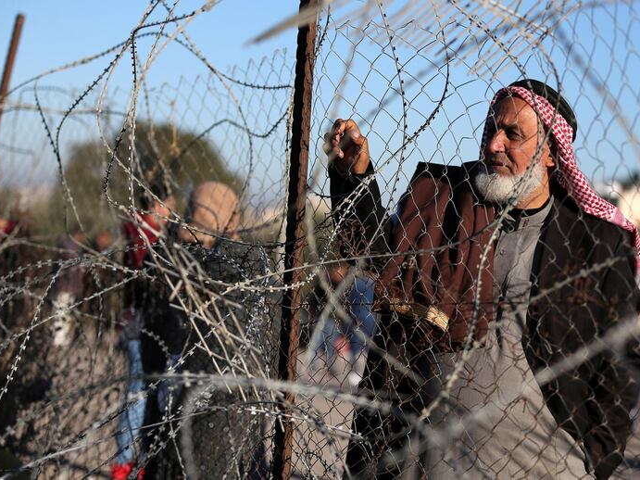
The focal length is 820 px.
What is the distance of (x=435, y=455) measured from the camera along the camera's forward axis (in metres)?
2.68

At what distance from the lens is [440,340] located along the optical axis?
2589mm

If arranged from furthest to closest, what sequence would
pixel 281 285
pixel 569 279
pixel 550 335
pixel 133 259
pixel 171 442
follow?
pixel 133 259 > pixel 171 442 > pixel 281 285 > pixel 550 335 > pixel 569 279

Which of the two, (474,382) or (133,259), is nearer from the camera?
(474,382)

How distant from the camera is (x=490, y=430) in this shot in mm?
2531

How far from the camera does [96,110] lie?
2.65 m

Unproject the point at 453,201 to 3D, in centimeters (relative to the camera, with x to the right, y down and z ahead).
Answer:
(45, -13, 274)

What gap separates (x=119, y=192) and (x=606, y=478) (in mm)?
5831

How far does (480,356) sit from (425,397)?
250 millimetres

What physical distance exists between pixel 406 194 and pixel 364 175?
16 cm

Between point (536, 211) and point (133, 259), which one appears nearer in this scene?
point (536, 211)

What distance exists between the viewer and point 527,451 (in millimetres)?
2532

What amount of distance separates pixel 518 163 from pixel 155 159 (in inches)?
126

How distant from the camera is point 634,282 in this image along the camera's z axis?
2.34 metres

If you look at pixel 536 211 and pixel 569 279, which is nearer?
pixel 569 279

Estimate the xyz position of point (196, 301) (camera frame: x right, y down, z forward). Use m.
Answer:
(-0.32, 0.16, 2.13)

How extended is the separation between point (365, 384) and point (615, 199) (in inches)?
41.9

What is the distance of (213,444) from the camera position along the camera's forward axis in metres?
3.92

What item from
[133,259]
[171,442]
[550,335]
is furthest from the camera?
[133,259]

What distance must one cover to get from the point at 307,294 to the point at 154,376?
4.64ft

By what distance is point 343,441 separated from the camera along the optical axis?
6.80 metres

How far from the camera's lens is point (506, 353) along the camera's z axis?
2529 millimetres

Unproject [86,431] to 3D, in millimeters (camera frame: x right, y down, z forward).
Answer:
(-681, 558, 2409)
